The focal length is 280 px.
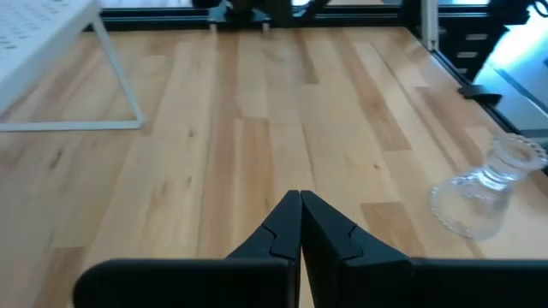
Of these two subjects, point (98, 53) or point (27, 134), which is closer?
point (27, 134)

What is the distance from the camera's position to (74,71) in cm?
47.5

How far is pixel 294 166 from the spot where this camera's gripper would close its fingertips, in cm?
22.7

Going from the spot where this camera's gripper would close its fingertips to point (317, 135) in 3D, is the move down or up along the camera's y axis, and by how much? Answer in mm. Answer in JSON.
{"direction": "up", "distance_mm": 47}

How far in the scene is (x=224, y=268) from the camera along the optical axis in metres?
0.04

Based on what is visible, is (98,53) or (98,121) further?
(98,53)

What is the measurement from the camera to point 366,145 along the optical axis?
36.2cm

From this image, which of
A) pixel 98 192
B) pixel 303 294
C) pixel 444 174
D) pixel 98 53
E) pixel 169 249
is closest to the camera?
pixel 303 294

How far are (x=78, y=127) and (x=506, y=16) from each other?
87.5cm

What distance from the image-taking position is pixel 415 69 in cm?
49.7

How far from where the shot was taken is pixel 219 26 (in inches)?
23.24

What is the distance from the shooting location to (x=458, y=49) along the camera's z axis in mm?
663

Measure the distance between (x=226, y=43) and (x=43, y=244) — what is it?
44.6 centimetres

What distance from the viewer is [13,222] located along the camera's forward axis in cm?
27.8

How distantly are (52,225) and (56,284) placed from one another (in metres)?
0.07

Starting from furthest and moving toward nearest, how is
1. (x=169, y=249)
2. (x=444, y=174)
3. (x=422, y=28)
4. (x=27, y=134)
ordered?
1. (x=422, y=28)
2. (x=27, y=134)
3. (x=444, y=174)
4. (x=169, y=249)

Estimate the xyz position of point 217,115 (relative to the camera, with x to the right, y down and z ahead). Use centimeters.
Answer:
(-8.3, -5.8, 39.8)

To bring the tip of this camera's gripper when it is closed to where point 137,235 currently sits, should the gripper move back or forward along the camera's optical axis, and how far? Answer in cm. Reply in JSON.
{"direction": "forward", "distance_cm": 16.1}

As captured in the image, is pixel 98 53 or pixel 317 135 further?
pixel 98 53

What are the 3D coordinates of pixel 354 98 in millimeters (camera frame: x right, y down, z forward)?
(122, -91, 434)

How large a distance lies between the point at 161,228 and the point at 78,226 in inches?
3.32

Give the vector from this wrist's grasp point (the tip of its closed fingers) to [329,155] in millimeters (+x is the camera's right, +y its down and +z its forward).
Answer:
(57, -21, 240)

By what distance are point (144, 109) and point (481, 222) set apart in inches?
17.62

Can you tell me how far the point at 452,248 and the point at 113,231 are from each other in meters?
0.33

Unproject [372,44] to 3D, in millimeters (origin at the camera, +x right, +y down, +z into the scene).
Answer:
(199, -231, 565)

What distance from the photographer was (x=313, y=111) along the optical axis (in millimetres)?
410

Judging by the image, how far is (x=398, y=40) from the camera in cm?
58.0
